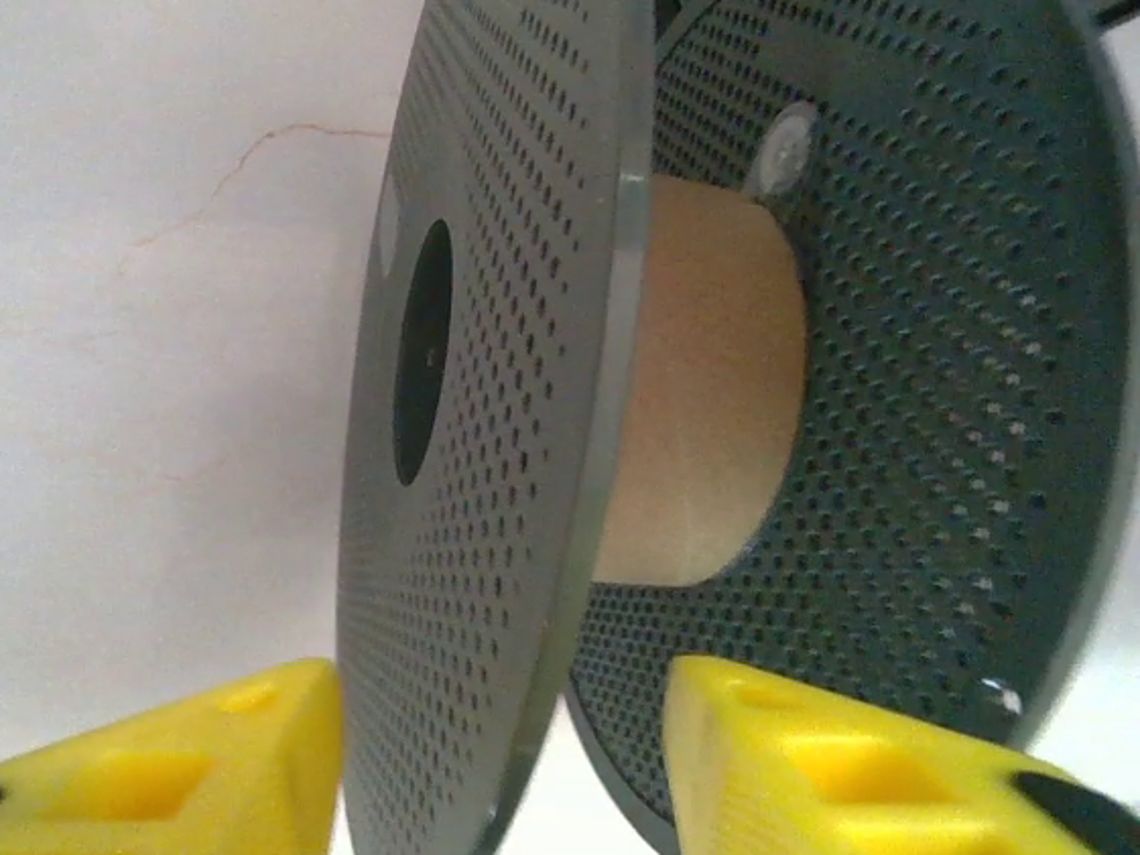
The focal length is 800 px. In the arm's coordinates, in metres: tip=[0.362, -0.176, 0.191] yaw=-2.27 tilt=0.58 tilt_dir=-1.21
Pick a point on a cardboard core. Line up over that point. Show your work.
Cardboard core: at (714, 411)
Spot straight below the gripper: (504, 698)
Offset right in the image ≈ 0.048 m
Offset up in the image ≈ 0.036 m
Image right, in the arm's axes = (cos(yaw), sin(yaw)) = (cos(-2.27), sin(-2.27)) = (-0.644, -0.765)
Image up, in the arm's axes = (-sin(yaw), cos(yaw)) = (0.765, -0.644)
Move = offset right · image right + offset up · image up = 0.048 · (-0.644, -0.765) + 0.036 · (0.765, -0.644) = (-0.003, -0.060) m
Goal = tip + move = (0.362, -0.176) + (-0.003, -0.060) = (0.359, -0.236) m
Length of the move = √((-0.003)² + (-0.060)²) = 0.060 m
Lined up already (within 0.02 m)? 0.060 ≥ 0.02, so no
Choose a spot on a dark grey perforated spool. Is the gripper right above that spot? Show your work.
Dark grey perforated spool: at (925, 565)
Spot straight below the gripper: (504, 698)
Offset right in the image ≈ 0.063 m
Offset up in the image ≈ 0.012 m
Image right, in the arm's axes = (cos(yaw), sin(yaw)) = (cos(-2.27), sin(-2.27)) = (-0.644, -0.765)
Image up, in the arm's axes = (-sin(yaw), cos(yaw)) = (0.765, -0.644)
Move = offset right · image right + offset up · image up = 0.063 · (-0.644, -0.765) + 0.012 · (0.765, -0.644) = (-0.031, -0.056) m
Goal = tip + move = (0.362, -0.176) + (-0.031, -0.056) = (0.331, -0.232) m
Length of the move = √((-0.031)² + (-0.056)²) = 0.064 m
Lined up (within 0.02 m)? 0.064 ≥ 0.02, so no
